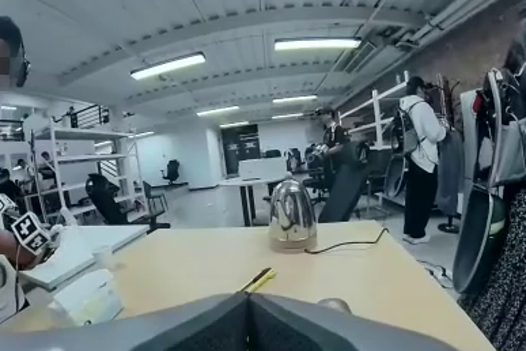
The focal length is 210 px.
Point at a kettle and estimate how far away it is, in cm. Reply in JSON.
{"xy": [291, 227], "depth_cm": 59.7}
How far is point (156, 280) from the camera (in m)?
0.520
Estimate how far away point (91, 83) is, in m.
3.025
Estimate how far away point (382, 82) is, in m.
3.443
